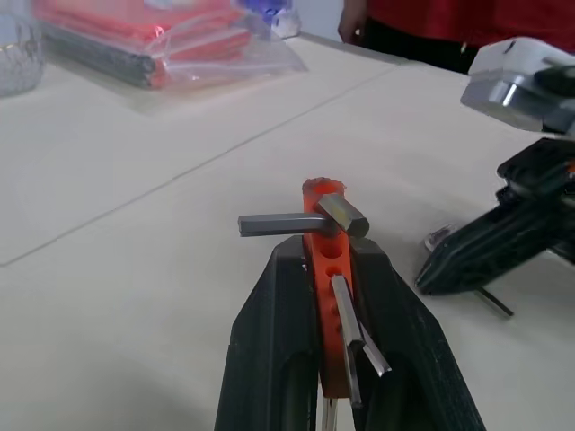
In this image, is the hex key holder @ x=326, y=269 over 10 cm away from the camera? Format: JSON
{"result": false}
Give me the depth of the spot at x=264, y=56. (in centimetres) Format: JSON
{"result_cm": 43.7}
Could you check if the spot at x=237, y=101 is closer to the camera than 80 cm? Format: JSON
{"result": true}
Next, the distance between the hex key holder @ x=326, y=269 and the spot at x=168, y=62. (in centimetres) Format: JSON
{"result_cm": 32.9}
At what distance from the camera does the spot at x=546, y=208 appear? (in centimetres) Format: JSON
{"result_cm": 15.7}
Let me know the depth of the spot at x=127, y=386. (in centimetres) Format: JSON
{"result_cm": 13.6}
